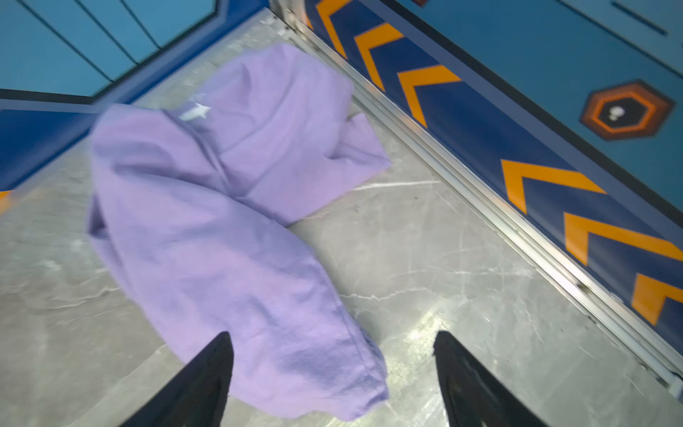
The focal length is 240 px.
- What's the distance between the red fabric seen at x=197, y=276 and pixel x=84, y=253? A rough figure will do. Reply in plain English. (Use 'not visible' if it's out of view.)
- not visible
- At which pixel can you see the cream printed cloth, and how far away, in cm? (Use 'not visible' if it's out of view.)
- not visible
- How long would a straight line from the lilac fabric seen at x=221, y=221 to pixel x=116, y=397 be? A rough figure will do. Reply in plain English. (Use 'not visible' if it's out of view.)
- Pixel x=116, y=397 lies at a distance from the lilac fabric seen at x=221, y=221 of about 19cm.
